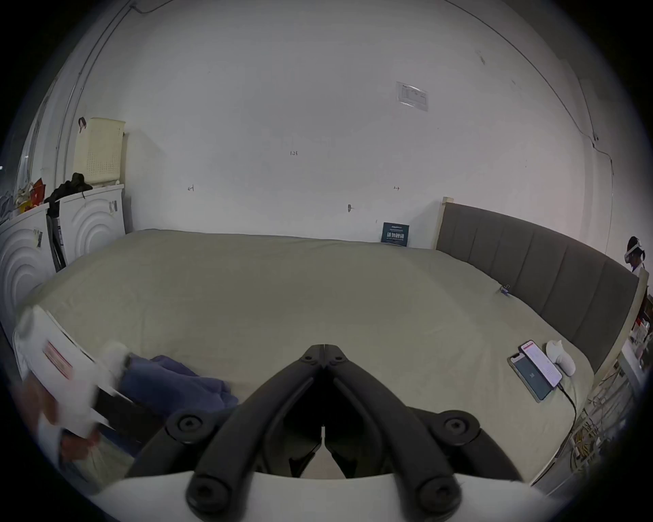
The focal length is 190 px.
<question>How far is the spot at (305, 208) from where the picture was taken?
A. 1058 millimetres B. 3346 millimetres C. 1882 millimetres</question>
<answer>A. 1058 millimetres</answer>
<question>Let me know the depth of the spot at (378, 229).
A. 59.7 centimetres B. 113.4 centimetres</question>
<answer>B. 113.4 centimetres</answer>
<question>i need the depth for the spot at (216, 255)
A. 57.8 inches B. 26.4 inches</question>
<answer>B. 26.4 inches</answer>
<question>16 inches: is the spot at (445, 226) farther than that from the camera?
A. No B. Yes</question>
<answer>B. Yes</answer>
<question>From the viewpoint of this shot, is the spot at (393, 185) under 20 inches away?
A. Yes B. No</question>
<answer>B. No</answer>
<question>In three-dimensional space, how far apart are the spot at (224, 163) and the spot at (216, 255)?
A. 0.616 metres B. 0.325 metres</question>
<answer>A. 0.616 metres</answer>
